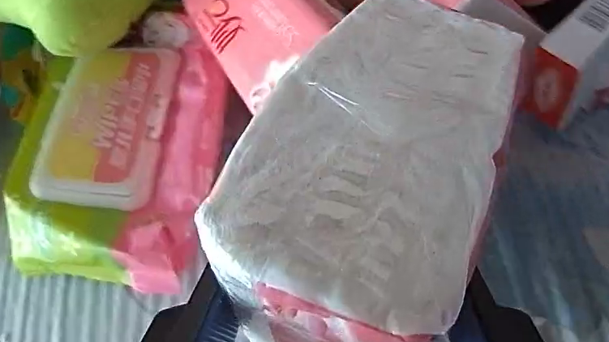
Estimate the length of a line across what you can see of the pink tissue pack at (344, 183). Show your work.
True size ≈ 5.1 cm
Edges: (246, 128), (476, 259)
Apparent size = √((476 - 246)² + (259 - 128)²) = 265 px
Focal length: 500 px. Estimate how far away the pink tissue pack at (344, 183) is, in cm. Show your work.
Depth = focal length × true size / apparent size = 500 × 5.1 / 265 = 9.6 cm
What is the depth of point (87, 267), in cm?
20.0
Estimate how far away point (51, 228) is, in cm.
19.4
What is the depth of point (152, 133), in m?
0.224
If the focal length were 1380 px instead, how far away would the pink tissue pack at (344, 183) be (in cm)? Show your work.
Depth = focal length × true size / apparent size = 1380 × 5.1 / 265 = 26.6 cm
